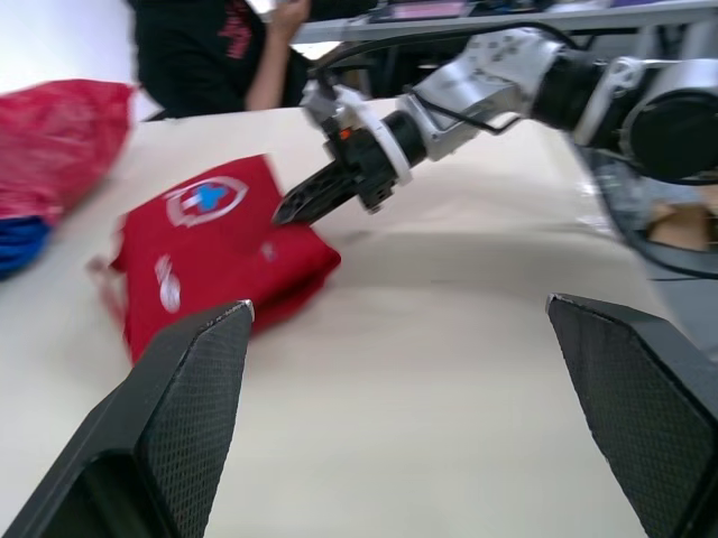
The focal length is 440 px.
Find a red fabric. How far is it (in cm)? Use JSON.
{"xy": [65, 128], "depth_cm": 50.1}
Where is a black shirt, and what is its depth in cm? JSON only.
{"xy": [200, 47], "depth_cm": 90.0}
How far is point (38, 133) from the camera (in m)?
0.478
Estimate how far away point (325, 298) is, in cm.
34.6
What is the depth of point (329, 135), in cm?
33.6
